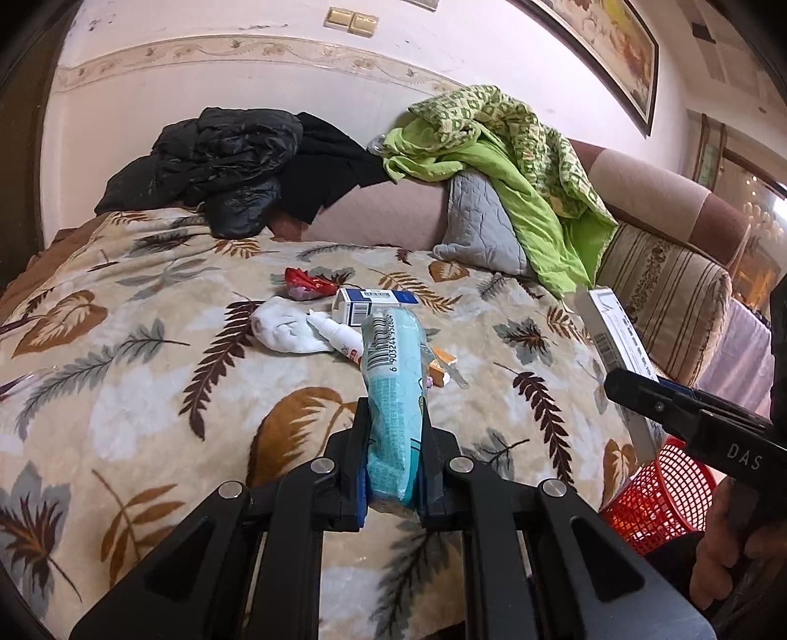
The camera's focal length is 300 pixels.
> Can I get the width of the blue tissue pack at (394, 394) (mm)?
Probably around 17 millimeters.
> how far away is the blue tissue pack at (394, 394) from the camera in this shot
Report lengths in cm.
I'd estimate 9 centimeters.
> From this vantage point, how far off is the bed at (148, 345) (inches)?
I'd estimate 10 inches.
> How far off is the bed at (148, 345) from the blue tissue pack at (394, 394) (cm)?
Looks like 30 centimeters.
